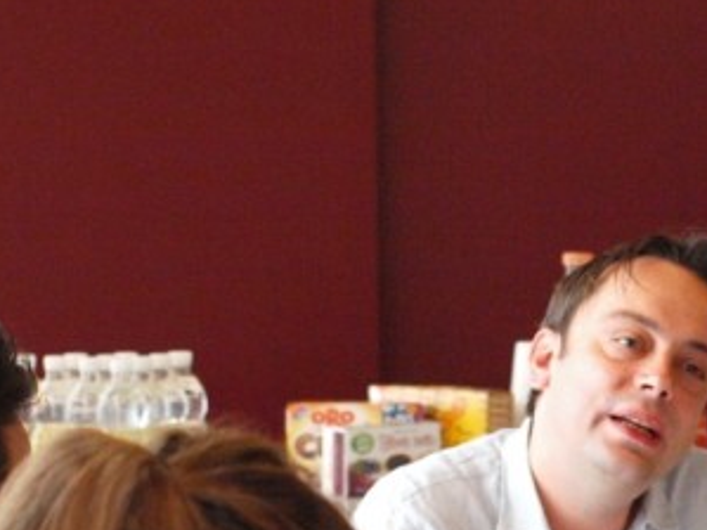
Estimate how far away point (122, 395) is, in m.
7.95
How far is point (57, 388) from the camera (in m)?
7.93
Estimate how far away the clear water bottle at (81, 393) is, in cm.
791.3
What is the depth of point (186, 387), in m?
8.11
